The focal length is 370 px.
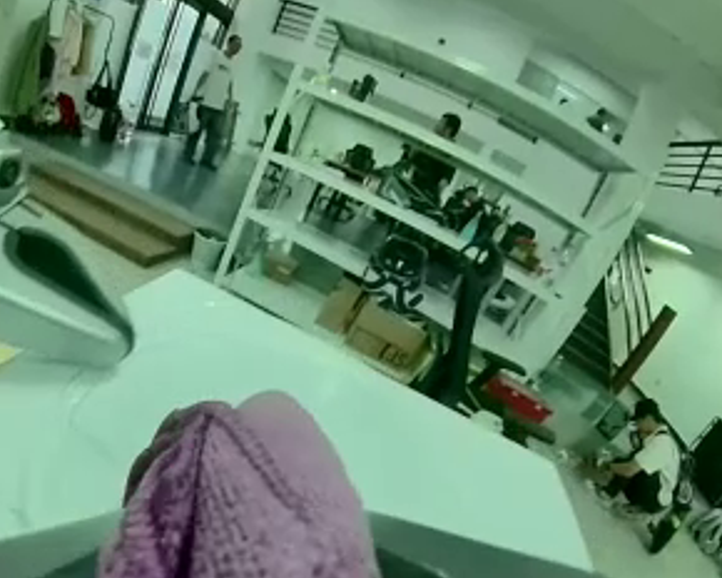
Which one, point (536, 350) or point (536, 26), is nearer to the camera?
point (536, 350)

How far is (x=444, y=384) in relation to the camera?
154.4cm

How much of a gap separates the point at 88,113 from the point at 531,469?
5.453 m

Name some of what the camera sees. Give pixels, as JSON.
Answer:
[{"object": "cloth", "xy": [237, 556]}]

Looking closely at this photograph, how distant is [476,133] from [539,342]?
20.454ft

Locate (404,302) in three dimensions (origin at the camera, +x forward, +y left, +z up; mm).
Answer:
(2201, -249, -77)

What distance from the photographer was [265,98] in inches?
297.70

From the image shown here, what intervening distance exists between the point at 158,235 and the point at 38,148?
1.959 metres

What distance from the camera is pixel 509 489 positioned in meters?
0.320

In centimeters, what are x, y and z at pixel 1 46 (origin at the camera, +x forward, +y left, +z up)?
(201.6, 295.6, 230.4)

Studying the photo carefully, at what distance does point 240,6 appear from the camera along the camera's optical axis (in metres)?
6.561

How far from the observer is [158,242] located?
2.471m

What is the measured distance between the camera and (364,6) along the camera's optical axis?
668.2 centimetres

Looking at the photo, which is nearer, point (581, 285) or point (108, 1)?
point (581, 285)

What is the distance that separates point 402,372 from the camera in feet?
7.734

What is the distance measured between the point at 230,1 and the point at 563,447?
867.6 cm

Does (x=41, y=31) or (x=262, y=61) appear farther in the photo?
(x=262, y=61)

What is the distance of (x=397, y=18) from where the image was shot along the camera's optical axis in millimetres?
6731
